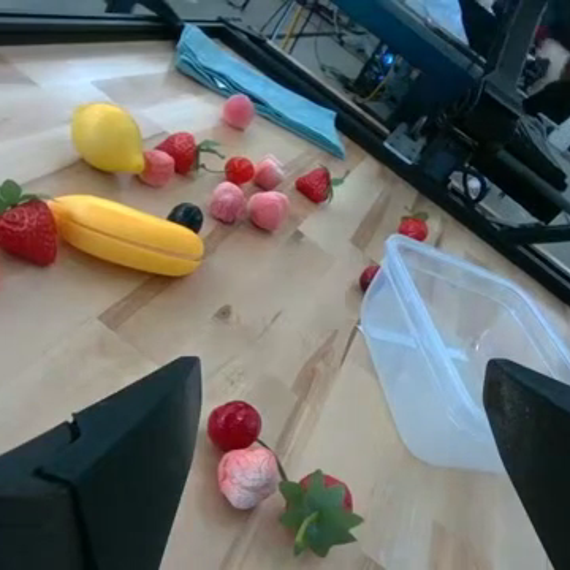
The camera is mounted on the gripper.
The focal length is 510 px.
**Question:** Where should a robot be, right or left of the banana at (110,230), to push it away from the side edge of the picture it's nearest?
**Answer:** left

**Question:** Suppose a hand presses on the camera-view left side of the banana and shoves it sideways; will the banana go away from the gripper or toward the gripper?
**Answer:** toward the gripper

